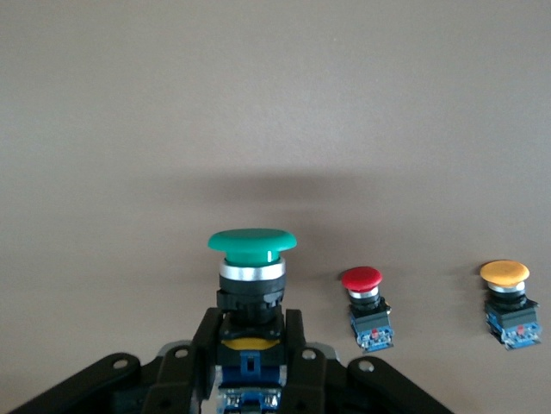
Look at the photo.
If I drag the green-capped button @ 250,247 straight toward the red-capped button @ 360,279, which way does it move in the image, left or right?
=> right
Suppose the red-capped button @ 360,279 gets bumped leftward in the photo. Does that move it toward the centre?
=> yes
